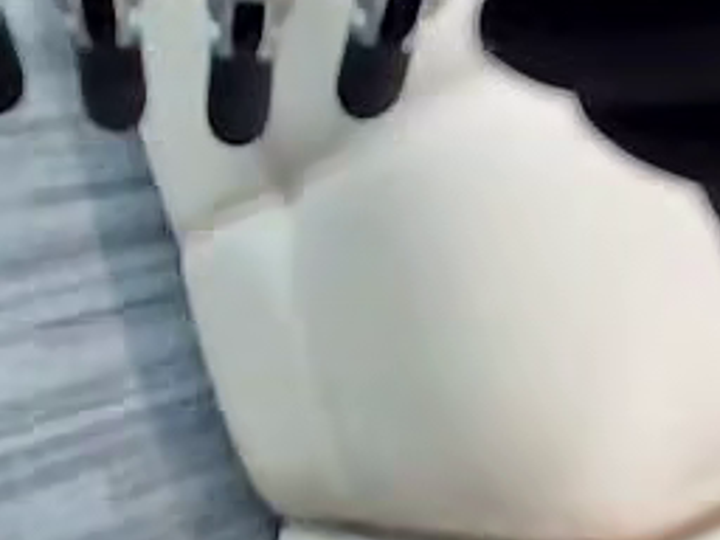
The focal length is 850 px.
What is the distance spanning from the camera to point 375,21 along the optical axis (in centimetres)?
16.1

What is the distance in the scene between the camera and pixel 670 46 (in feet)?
0.279

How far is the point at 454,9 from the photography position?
315mm

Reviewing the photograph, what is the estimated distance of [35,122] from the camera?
56.9 centimetres
